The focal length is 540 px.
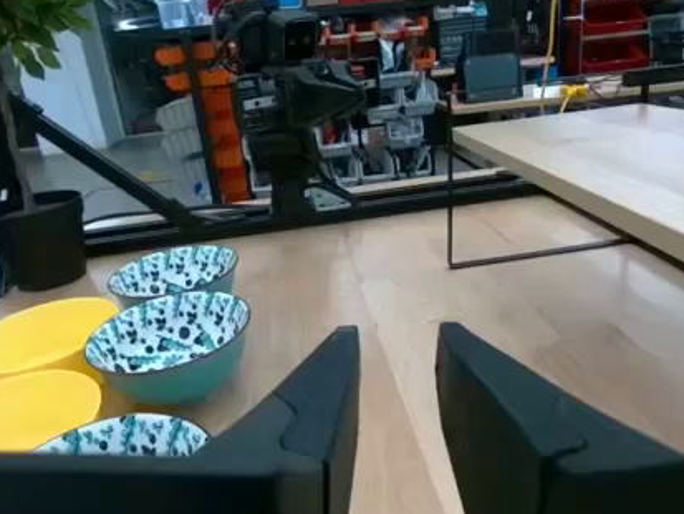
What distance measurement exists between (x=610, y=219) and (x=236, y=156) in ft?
9.251

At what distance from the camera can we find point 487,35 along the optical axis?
235.3 cm

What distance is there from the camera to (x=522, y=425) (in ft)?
0.211

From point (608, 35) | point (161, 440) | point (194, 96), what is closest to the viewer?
point (161, 440)

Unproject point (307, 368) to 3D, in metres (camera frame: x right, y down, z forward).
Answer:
(-0.005, 0.017, 0.081)

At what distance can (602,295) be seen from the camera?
1.532 ft

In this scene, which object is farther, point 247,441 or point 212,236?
point 212,236

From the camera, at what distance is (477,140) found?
44.8 cm

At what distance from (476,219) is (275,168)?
27.8 cm

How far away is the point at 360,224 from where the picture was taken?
28.67 inches

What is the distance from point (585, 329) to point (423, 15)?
2.149 meters

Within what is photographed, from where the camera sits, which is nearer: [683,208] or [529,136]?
[683,208]

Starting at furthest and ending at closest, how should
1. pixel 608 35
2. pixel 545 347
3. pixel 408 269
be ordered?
pixel 608 35 > pixel 408 269 > pixel 545 347

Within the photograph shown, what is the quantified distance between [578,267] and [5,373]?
505 mm

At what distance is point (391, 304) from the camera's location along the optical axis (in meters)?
0.502

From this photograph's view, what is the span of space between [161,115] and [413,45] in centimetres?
147.1

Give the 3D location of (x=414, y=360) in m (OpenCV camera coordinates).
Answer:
(0.056, 0.080, 0.409)

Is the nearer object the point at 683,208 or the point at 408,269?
the point at 683,208

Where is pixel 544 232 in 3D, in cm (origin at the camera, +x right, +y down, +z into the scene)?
(23.7, -2.8, 61.8)

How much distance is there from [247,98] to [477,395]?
1.753 ft

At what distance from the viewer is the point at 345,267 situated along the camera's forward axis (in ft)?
1.951

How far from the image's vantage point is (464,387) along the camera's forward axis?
0.276 ft

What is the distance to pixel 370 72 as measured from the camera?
2306 millimetres
